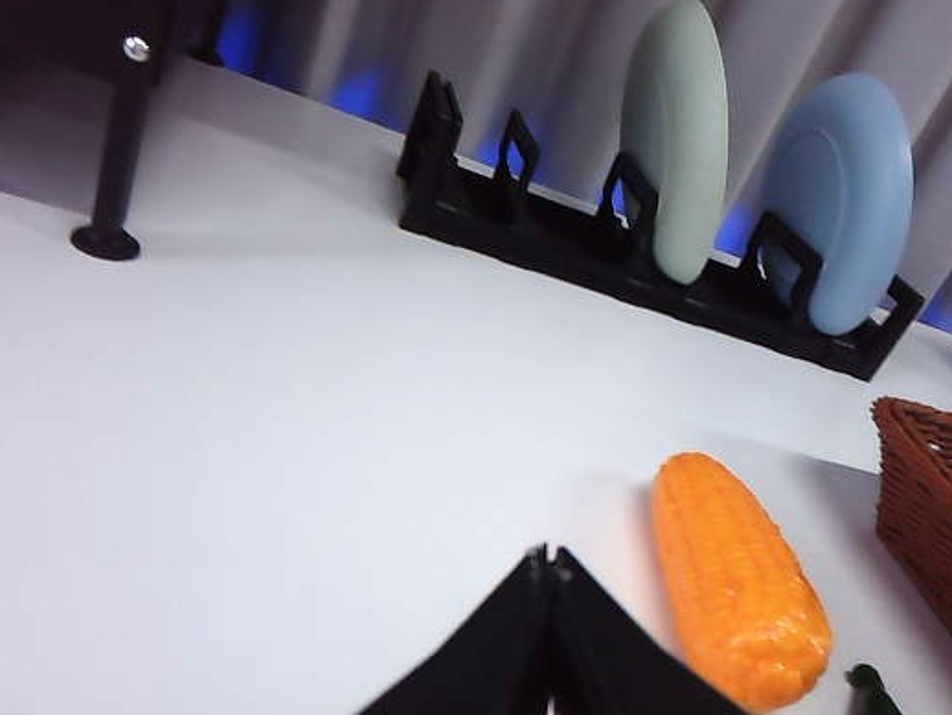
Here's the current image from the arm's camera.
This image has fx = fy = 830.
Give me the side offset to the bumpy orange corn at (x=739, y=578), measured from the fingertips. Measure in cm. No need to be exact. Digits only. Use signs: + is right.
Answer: 7
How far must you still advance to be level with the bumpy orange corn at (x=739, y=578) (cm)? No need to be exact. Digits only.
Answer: 14
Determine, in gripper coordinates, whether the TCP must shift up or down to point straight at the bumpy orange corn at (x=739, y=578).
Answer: down
